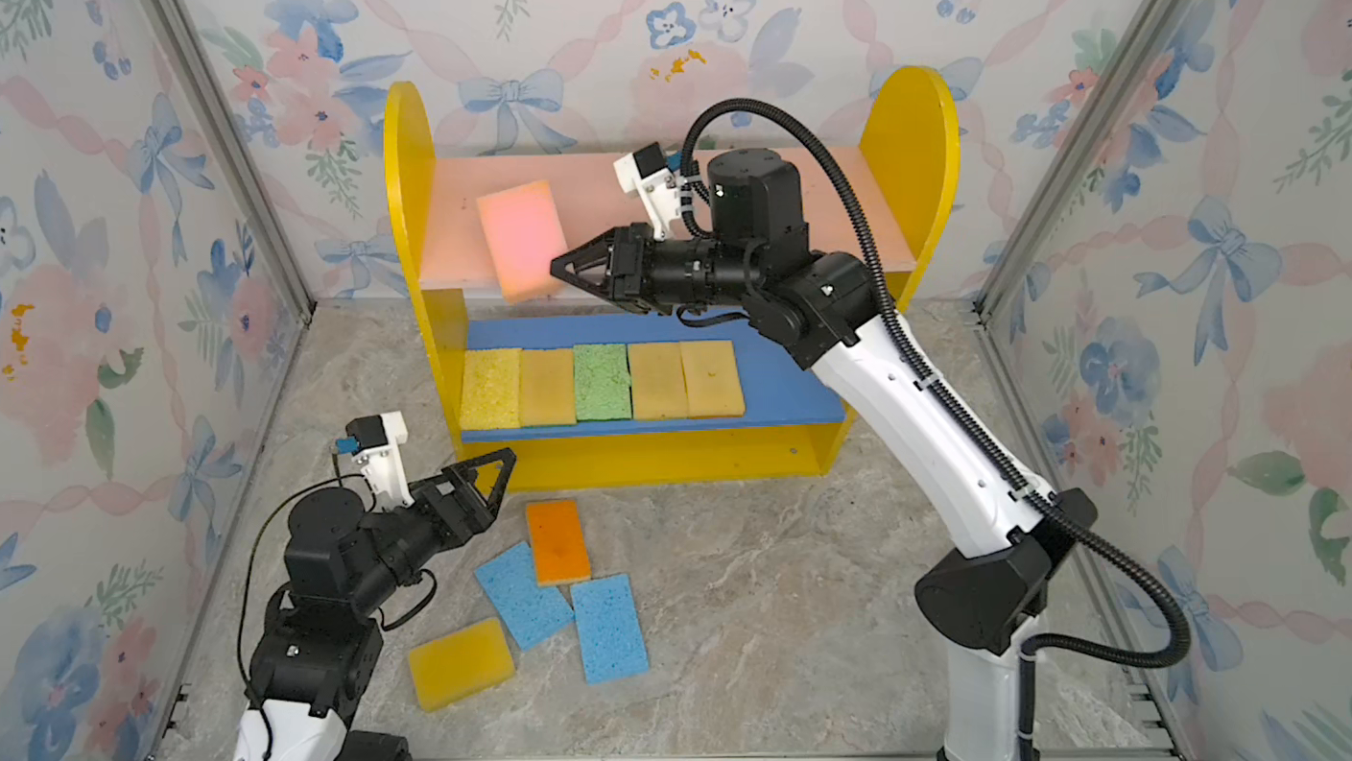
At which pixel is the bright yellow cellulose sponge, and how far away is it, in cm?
(490, 381), 92.4 cm
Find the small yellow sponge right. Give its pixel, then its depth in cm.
(713, 381), 92.2 cm
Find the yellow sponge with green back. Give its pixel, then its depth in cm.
(547, 374), 93.1 cm
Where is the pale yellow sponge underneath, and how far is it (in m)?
(660, 386), 0.917 m
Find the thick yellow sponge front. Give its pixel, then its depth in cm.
(451, 667), 84.2 cm
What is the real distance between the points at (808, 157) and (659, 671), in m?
0.614
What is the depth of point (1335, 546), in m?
0.668
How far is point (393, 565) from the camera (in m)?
0.619
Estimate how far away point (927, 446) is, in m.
0.506
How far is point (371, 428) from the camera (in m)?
0.654
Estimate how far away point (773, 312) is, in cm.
53.1
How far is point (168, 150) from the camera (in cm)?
89.5
